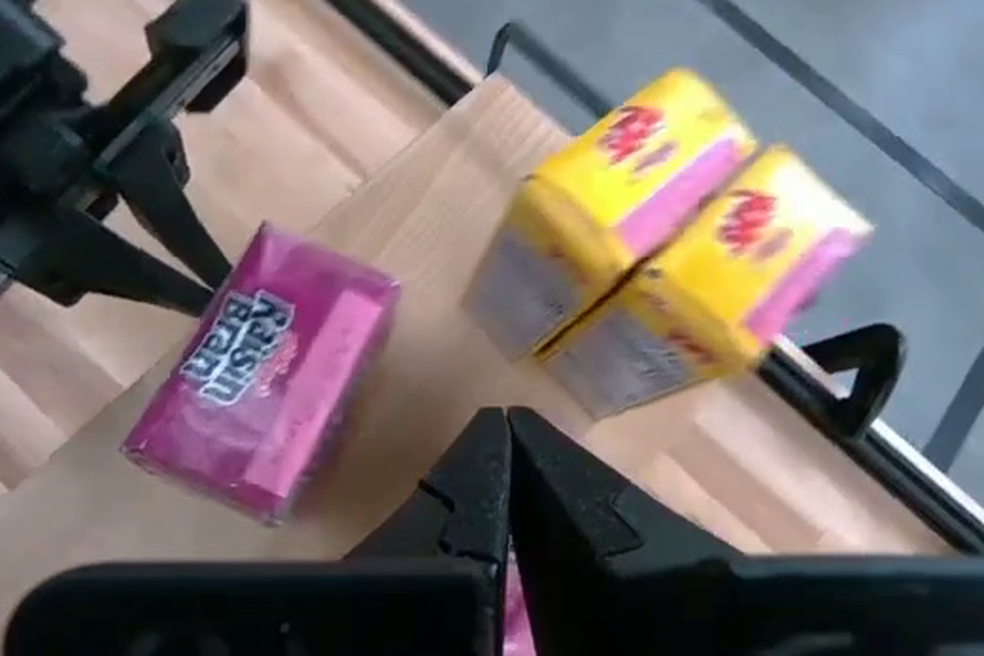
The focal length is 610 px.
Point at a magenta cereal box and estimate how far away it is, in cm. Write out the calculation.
Pixel: (263, 371)
Endpoints: (197, 490), (339, 254)
Apparent size = sqrt((339 - 197)**2 + (490 - 254)**2) = 275 px
Physical size ~ 6.8 cm
Depth = focal length * physical size / apparent size = 610 * 6.8 / 275 = 15.1 cm
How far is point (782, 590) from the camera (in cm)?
3.4
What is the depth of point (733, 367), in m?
0.182
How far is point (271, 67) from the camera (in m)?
0.480
